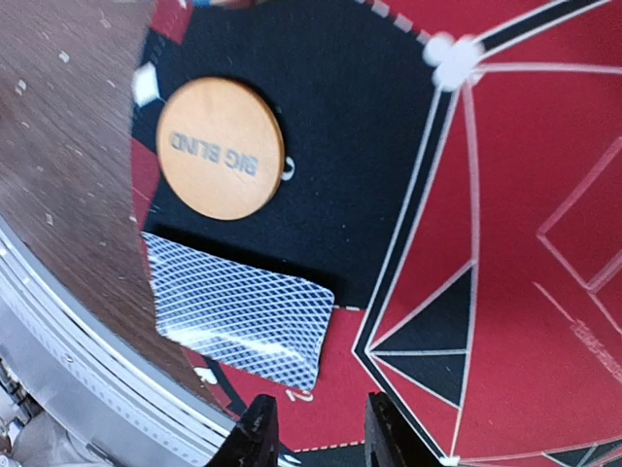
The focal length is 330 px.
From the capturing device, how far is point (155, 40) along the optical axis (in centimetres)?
9.5

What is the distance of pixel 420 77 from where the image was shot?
0.082 metres

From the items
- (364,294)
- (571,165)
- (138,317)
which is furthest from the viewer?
(138,317)

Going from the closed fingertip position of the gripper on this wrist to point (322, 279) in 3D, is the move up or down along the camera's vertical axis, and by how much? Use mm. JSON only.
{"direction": "up", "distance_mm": 37}

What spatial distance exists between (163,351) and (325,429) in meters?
0.106

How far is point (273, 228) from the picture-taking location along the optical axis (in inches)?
4.53

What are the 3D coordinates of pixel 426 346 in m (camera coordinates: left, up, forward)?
(-0.044, -0.046, 0.120)

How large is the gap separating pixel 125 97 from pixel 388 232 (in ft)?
0.373

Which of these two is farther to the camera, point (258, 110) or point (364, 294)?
point (364, 294)

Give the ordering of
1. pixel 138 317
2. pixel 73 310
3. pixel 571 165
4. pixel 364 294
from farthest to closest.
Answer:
1. pixel 73 310
2. pixel 138 317
3. pixel 364 294
4. pixel 571 165

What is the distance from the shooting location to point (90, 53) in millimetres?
106

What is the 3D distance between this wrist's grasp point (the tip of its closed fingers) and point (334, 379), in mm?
52

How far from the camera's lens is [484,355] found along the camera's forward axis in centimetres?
11.5

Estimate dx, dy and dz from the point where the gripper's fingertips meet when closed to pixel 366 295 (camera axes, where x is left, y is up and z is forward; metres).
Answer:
(-0.017, 0.031, 0.025)

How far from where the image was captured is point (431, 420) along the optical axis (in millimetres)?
140

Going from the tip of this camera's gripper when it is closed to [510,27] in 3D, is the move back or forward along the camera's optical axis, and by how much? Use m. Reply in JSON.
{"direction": "back", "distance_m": 0.024}

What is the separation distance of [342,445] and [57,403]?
492mm

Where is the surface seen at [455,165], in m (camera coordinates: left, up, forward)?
(-0.041, 0.019, 0.090)

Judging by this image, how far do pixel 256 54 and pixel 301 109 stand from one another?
0.075ft

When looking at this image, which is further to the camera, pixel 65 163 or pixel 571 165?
pixel 65 163

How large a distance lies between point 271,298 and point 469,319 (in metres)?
0.075

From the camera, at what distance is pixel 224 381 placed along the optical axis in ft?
0.547

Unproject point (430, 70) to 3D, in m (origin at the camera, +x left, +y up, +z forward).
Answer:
(-0.032, 0.044, 0.080)

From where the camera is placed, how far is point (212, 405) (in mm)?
191

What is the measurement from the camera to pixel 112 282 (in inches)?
6.39

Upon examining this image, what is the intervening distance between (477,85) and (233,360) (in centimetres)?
14.6

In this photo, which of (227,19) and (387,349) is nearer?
(227,19)
